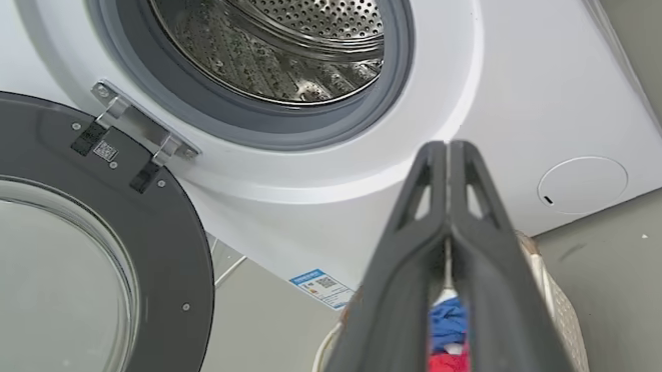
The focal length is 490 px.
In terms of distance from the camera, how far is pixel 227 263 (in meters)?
1.454

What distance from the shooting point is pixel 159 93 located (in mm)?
637

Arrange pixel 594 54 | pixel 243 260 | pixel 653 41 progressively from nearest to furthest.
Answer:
pixel 594 54
pixel 653 41
pixel 243 260

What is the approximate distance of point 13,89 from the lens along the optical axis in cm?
65.2

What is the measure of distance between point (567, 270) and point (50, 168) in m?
0.629

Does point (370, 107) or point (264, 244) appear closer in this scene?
point (370, 107)

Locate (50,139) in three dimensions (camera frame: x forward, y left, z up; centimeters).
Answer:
(59.7, 29.5, 5.4)

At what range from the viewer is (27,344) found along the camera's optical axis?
23.09 inches

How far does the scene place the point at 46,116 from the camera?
59.9 cm

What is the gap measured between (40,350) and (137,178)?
0.197 metres

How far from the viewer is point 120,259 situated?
623 mm

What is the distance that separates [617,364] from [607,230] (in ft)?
0.593

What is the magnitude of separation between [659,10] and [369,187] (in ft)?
2.106

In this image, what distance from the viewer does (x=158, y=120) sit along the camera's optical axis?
2.191 feet

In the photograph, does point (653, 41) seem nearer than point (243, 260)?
Yes

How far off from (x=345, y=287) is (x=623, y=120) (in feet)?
1.697

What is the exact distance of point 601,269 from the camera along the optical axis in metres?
0.605

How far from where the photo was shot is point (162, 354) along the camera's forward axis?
2.131 feet

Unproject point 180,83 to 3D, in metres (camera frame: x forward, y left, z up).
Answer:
(0.647, 0.181, 0.129)

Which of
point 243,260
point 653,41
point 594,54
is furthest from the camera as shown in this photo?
point 243,260

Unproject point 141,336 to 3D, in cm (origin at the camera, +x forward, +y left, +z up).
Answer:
(63.4, 20.7, -16.6)

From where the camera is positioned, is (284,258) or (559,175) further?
(284,258)

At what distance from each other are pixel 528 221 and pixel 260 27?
0.615 m
